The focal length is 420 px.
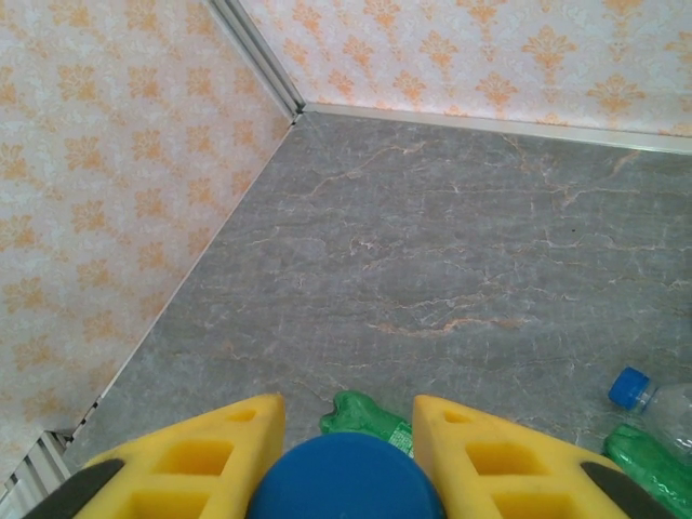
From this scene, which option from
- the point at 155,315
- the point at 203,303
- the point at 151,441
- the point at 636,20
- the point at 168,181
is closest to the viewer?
the point at 151,441

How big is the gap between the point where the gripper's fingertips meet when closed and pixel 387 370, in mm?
397

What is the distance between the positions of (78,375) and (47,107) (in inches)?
16.53

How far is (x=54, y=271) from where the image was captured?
2.046 ft

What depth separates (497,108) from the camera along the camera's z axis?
596 mm

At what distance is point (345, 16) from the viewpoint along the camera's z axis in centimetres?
60.4

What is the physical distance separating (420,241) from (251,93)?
1.547ft

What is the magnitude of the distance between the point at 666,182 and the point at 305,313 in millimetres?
443

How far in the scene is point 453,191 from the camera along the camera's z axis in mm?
561

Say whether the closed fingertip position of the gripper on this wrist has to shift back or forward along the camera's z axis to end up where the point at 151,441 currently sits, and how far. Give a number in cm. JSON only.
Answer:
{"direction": "back", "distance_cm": 2.4}

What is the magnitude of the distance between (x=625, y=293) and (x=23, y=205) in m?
0.742

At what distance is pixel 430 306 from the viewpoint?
1.616ft

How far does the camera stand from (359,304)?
21.12 inches

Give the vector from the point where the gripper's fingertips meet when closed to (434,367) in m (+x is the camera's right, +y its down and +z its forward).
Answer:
(0.090, 0.085, 0.362)

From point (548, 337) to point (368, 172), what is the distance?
35.5 centimetres

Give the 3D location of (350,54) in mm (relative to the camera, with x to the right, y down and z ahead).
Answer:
(1, -318, 665)

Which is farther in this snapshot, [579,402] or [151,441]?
[579,402]

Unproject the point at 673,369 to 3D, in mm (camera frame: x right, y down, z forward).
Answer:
(280, 98, 364)

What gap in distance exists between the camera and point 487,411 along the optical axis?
1.351ft

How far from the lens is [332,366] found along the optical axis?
0.510 metres

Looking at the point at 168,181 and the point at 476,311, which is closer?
the point at 476,311

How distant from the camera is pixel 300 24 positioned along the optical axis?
0.669m

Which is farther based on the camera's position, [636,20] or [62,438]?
[62,438]

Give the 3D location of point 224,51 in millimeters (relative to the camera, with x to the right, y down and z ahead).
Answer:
(-219, -356, 730)

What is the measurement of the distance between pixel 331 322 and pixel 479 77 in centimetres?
38.4

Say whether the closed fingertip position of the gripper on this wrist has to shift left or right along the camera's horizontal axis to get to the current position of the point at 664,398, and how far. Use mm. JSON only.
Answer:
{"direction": "right", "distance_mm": 241}

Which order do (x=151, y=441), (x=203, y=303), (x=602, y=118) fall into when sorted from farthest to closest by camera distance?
(x=203, y=303) → (x=602, y=118) → (x=151, y=441)
